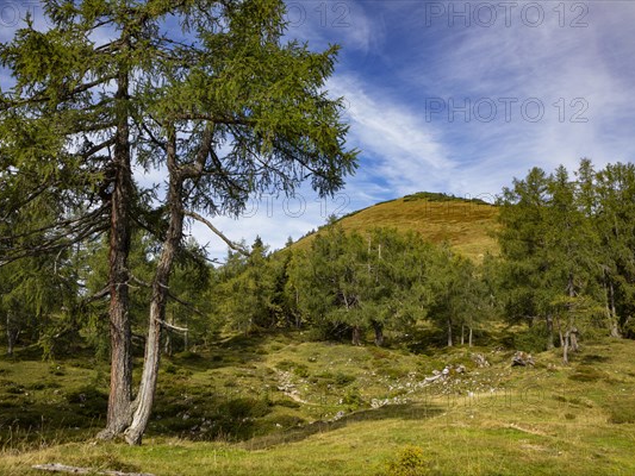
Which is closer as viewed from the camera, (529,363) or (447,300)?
(529,363)

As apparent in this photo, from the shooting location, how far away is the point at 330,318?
48.7 m

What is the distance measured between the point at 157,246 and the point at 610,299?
47260 millimetres

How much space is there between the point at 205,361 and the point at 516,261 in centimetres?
3023

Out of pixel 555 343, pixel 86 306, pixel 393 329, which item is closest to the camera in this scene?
pixel 86 306

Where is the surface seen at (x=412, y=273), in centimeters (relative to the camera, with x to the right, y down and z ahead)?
(1122, 416, 5021)

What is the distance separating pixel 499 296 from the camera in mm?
36784

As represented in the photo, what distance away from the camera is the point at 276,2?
1058cm

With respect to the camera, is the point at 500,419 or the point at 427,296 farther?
the point at 427,296

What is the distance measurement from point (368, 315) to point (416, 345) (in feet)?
34.5

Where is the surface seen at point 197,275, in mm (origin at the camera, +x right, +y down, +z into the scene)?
(-3835, 1198, 13310)

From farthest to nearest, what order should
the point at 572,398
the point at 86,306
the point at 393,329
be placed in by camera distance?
the point at 393,329
the point at 572,398
the point at 86,306

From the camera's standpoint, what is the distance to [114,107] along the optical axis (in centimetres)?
897

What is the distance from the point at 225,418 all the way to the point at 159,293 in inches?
556

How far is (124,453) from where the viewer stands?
26.8 ft

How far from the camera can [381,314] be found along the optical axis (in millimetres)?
46190

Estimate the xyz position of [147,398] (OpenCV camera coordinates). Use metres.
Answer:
(-4.02, 3.78, 9.81)

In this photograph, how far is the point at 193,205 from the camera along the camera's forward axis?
40.0 feet

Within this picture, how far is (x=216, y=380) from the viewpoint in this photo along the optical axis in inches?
1292

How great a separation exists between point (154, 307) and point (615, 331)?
48100mm

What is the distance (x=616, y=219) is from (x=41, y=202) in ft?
172

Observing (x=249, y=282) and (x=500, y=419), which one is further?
(x=249, y=282)

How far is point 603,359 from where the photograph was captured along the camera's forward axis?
31.6m
